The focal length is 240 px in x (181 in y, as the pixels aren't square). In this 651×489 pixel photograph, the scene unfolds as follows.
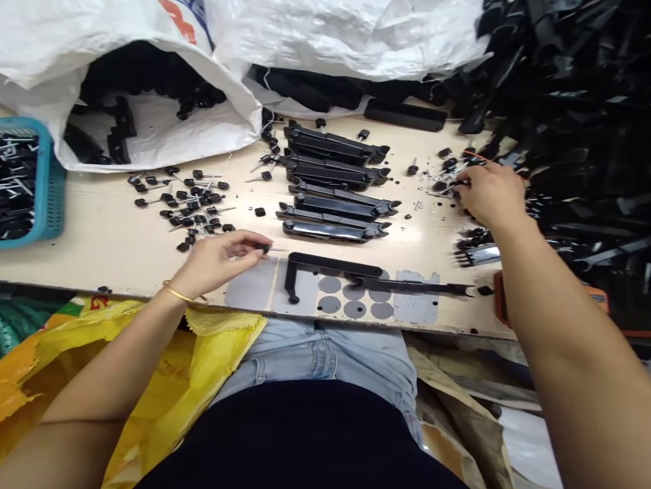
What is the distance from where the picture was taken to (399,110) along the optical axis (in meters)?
0.41

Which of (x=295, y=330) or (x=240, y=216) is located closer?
(x=240, y=216)

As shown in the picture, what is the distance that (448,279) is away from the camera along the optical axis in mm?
392

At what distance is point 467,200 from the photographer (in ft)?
1.18

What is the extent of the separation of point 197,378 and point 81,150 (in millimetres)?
476

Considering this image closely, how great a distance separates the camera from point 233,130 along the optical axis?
0.35 meters

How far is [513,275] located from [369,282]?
0.515ft

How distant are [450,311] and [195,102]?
59.0 cm

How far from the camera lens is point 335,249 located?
14.77 inches

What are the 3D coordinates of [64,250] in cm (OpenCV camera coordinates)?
(-41.5, 1.3, 32.4)

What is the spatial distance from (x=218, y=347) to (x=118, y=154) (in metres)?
0.42

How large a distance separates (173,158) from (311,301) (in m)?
0.36

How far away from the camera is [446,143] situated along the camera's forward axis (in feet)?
1.41

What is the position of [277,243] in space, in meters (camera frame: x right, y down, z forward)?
(-0.078, -0.002, 0.366)

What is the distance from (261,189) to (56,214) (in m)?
0.32

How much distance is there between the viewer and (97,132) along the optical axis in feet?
1.13

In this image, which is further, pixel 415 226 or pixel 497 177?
pixel 415 226

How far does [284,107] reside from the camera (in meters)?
0.39

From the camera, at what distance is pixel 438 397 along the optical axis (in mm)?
579

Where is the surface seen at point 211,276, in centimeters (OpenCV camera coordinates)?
(-11.8, 4.3, 23.0)

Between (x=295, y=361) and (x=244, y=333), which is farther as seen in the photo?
(x=244, y=333)
